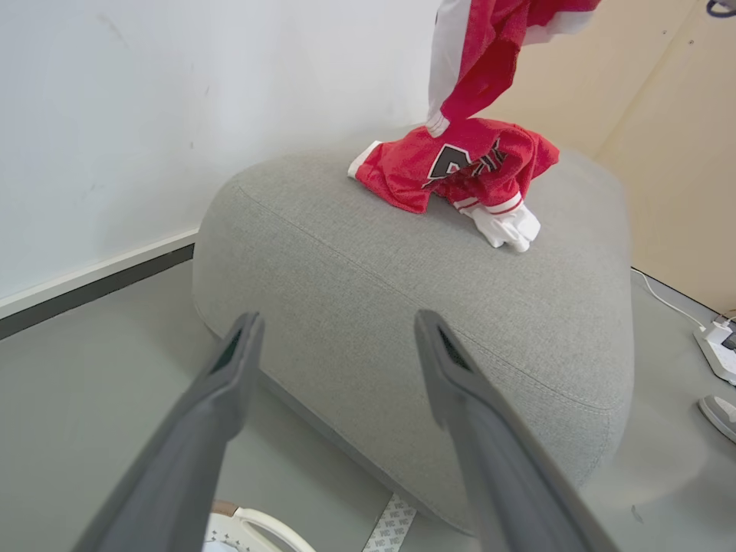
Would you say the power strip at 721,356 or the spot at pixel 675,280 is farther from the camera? the spot at pixel 675,280
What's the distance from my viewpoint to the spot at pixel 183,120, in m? around 0.620 meters
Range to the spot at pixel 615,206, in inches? around 28.1 inches
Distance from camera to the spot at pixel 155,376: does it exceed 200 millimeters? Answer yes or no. yes
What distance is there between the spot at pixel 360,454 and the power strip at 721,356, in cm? around 129.9 centimeters
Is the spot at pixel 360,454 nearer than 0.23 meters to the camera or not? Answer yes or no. no
